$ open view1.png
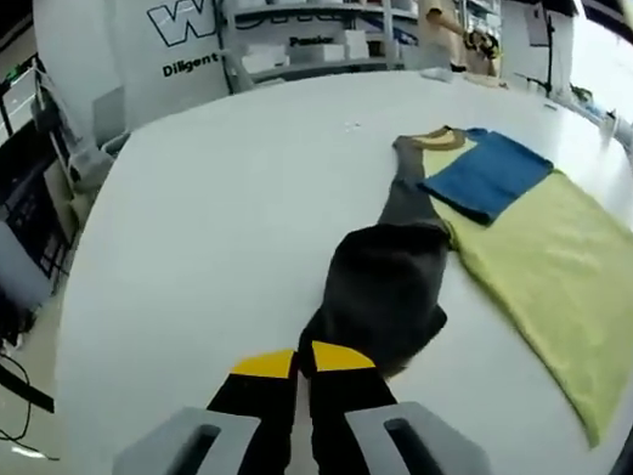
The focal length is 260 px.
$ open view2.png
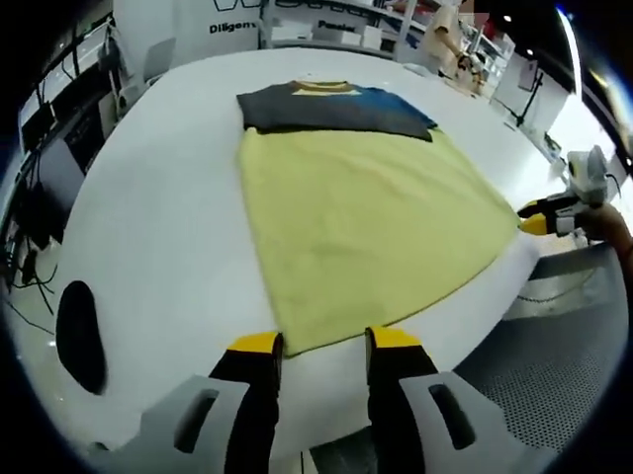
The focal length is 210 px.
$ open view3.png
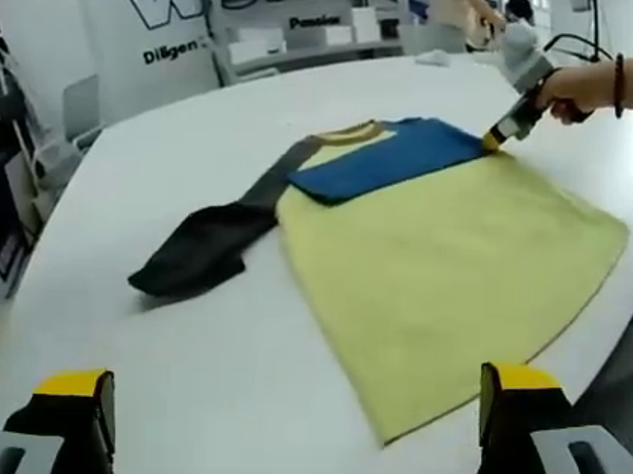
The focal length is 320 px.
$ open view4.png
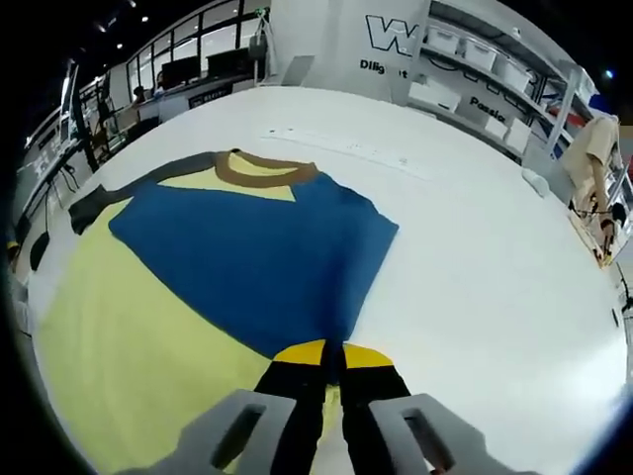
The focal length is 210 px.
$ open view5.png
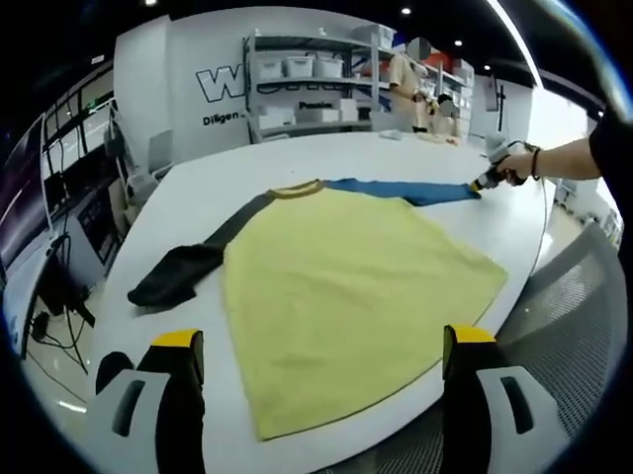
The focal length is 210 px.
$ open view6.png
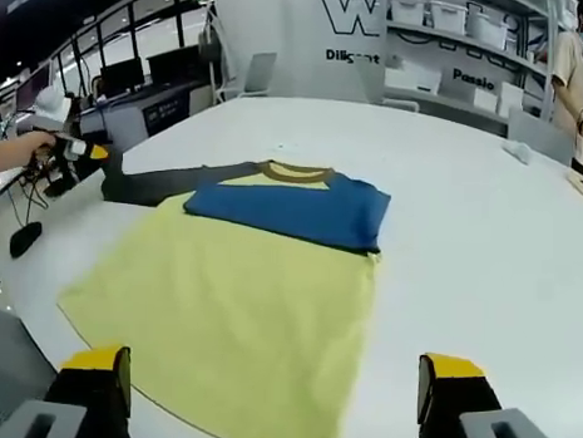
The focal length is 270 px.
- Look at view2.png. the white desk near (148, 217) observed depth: 0.15 meters
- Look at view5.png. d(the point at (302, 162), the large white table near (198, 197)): 0.34 meters
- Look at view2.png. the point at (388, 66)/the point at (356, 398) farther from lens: The point at (388, 66)
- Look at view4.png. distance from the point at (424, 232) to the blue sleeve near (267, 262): 0.15 meters
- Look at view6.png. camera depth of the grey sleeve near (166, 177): 0.49 meters
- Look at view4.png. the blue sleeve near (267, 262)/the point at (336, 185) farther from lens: The point at (336, 185)
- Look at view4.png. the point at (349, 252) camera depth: 0.15 meters
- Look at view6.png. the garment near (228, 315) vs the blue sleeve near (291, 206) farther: The blue sleeve
